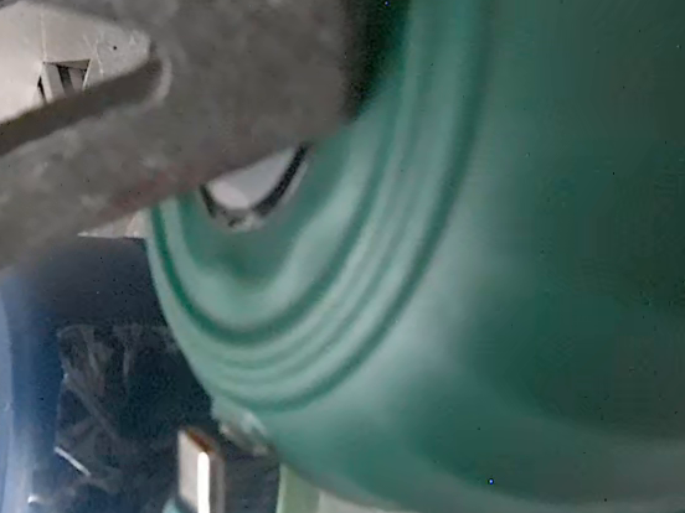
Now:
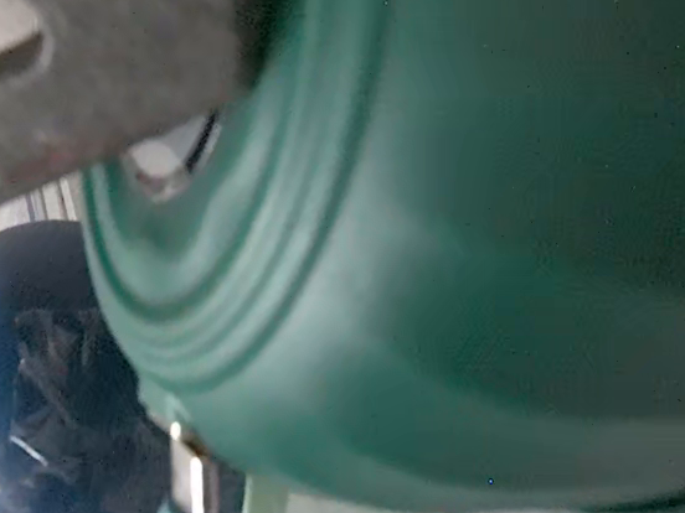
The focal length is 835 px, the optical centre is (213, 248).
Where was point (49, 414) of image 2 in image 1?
[90, 426]
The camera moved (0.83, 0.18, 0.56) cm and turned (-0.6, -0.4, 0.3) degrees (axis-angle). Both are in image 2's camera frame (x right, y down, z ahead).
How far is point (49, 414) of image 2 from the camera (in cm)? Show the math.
Same point in image 1: (90, 426)
Lens distortion: small, but non-square pixels can throw off triangulation
Estimated depth ≈ 15.6 cm
